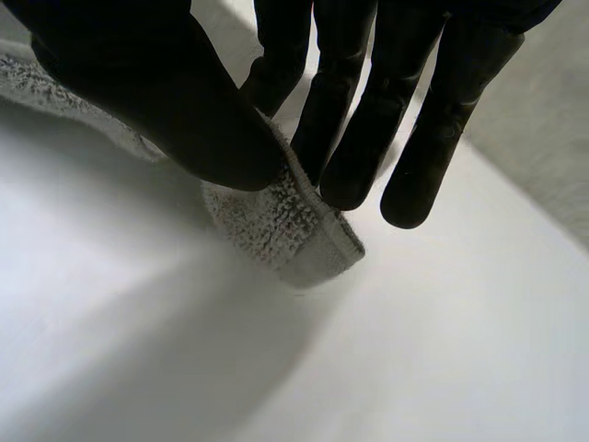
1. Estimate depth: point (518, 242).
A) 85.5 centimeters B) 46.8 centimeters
B
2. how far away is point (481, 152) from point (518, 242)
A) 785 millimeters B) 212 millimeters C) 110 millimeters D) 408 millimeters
B
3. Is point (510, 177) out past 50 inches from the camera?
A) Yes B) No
B
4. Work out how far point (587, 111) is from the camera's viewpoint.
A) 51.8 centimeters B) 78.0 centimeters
A
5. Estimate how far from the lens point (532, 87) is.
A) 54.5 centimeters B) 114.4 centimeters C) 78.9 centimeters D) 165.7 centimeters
A
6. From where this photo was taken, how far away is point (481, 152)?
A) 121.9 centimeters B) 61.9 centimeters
B
